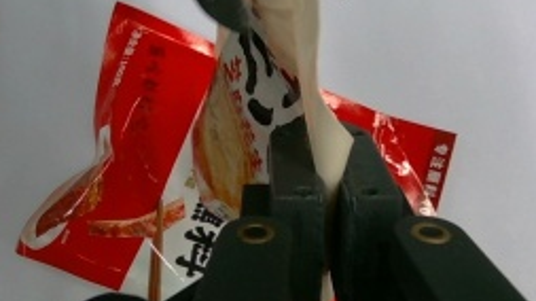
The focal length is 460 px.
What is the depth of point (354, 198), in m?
0.075
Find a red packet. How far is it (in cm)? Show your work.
Location: (87, 227)
Opposite edges: (71, 273), (173, 26)
Span in the image = √((173 - 71)² + (273 - 26)²) = 267 px
Real span ≈ 14.7 cm
Depth = focal length · real span / span in the image = 460 · 14.7 / 267 = 25.3 cm
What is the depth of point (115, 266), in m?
0.238
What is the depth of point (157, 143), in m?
0.251
